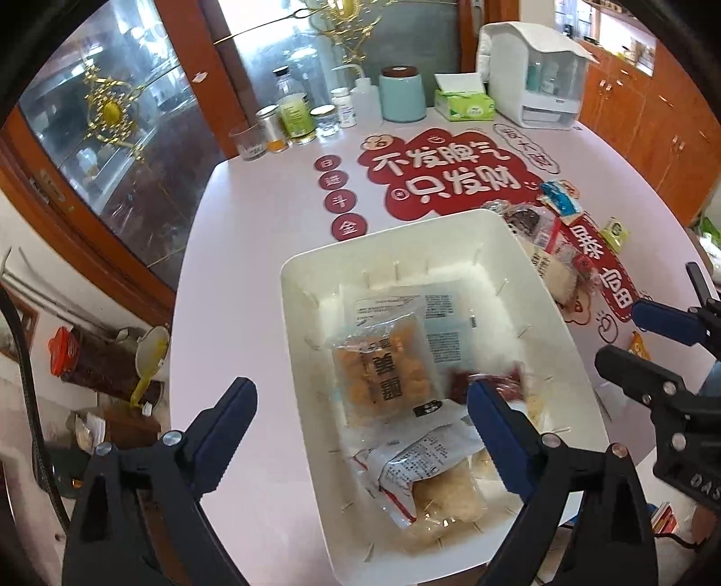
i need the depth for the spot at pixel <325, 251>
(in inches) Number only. 11.0
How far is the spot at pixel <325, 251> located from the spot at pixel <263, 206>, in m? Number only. 0.267
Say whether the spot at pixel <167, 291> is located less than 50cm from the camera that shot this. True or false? false
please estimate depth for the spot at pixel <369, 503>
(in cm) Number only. 22.7
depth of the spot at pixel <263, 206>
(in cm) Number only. 46.6
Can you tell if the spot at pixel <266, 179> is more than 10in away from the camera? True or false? true
